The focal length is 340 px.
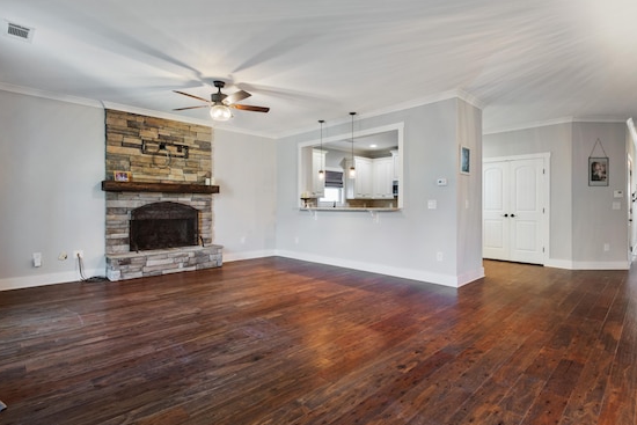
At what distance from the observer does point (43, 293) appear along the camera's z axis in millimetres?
4455

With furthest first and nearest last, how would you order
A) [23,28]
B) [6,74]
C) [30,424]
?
[6,74]
[23,28]
[30,424]

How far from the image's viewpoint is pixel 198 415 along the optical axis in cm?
191

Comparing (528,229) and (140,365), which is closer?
(140,365)

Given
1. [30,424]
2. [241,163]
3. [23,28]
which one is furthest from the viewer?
[241,163]

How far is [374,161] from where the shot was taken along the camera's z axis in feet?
29.8

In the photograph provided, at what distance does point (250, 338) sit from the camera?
2932mm

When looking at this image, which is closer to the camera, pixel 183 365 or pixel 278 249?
pixel 183 365

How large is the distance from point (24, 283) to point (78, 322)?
2136mm

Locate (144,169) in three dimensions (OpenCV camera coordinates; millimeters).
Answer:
(-2818, -702, 5722)

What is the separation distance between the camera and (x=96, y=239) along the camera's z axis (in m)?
5.34

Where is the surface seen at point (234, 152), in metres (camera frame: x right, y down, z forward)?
(-1.63, -1.19, 6.83)

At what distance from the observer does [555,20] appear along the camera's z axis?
263 centimetres

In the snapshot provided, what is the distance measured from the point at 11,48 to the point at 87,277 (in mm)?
3124

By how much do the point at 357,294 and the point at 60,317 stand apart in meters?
3.09

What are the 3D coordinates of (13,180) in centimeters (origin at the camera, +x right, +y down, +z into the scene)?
(-395, -43, 466)

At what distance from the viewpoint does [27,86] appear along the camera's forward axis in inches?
182

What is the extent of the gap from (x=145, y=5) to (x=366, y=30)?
5.72 feet

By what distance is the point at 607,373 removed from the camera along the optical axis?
2.22 meters

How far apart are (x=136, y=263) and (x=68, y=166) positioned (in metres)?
1.67

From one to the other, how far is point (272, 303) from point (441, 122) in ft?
10.7

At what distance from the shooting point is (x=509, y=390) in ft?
6.73
